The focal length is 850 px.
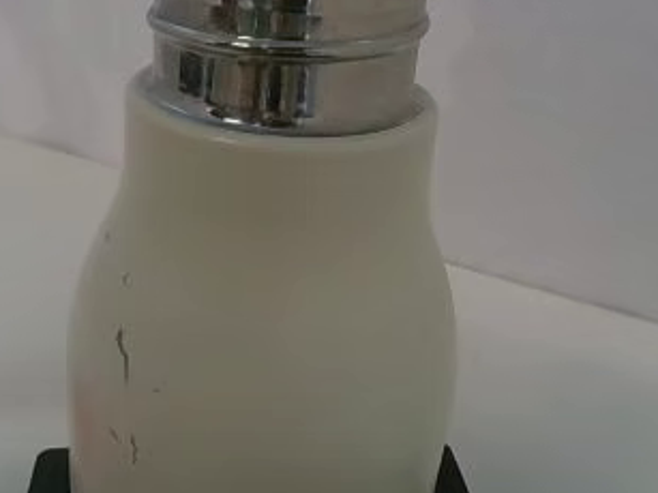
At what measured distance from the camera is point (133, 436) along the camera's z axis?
126mm

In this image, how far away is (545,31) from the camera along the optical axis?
0.391 metres

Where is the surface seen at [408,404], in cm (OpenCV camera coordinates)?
(1.1, 2.3, 13.1)

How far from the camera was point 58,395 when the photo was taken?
13.99 inches

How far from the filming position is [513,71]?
0.406 meters

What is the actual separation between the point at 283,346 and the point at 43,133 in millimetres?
467

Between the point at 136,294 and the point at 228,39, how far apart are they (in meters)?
0.039

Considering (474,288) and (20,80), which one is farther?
(20,80)

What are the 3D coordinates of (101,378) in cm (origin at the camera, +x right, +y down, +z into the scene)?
(-3.5, 2.0, 12.6)

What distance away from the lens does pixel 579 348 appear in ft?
1.399

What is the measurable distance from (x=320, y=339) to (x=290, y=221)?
0.018 m

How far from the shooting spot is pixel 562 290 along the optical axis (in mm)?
458

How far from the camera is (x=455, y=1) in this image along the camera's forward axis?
39.8 cm

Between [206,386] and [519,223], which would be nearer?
[206,386]

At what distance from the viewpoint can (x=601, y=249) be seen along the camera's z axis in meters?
0.438

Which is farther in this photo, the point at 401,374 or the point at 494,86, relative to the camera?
the point at 494,86

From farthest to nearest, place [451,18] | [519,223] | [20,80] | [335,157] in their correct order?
1. [20,80]
2. [519,223]
3. [451,18]
4. [335,157]

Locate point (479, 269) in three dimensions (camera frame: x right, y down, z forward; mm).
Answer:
(79, 12, 470)

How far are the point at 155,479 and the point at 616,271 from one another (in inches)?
13.99

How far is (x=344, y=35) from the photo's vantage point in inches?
4.24

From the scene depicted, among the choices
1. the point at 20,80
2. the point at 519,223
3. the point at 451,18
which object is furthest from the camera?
the point at 20,80

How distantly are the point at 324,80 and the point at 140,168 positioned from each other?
0.029 m

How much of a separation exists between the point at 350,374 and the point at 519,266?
1.149ft
